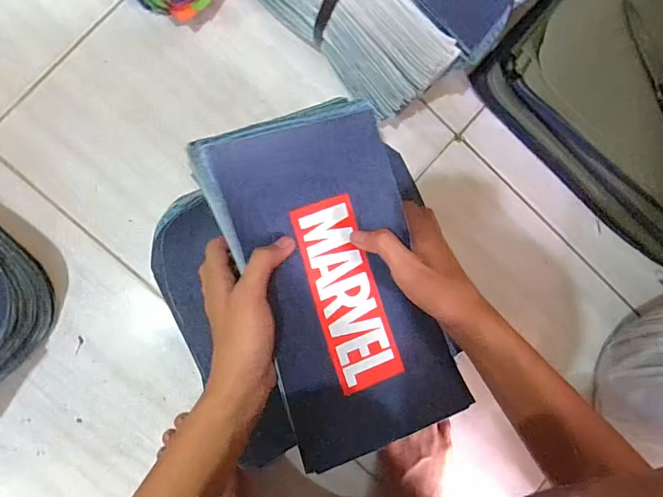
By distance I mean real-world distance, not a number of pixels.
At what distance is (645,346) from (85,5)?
0.749m

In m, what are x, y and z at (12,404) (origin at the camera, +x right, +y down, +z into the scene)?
(-0.361, 0.178, 0.477)

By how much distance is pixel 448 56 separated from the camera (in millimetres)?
428

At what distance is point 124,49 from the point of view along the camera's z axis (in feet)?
1.667

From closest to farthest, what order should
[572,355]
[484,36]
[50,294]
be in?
[484,36] < [50,294] < [572,355]

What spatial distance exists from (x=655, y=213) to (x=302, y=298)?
461 mm

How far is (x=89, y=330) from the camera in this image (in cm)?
49.2

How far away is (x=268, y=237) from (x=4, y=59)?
40.3 centimetres

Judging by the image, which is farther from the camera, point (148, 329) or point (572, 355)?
point (572, 355)

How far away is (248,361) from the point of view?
310mm

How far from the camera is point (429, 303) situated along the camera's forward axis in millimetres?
352

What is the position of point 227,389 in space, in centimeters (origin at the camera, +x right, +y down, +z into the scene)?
(-7.7, 10.4, 31.0)

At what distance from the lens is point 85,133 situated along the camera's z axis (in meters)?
0.498

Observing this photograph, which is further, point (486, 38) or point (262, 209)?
point (486, 38)

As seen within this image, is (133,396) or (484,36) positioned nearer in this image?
(484,36)

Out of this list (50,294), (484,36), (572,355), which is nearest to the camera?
(484,36)

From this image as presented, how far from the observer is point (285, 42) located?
52.7 cm

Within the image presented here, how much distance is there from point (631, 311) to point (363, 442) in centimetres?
42.1

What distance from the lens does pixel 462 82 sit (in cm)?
56.0

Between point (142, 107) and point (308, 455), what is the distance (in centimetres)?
42.4

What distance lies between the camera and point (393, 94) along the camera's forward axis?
46.1cm

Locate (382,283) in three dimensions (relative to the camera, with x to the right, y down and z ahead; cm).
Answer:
(4.6, 3.3, 38.9)

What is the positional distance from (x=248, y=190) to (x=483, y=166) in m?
0.348
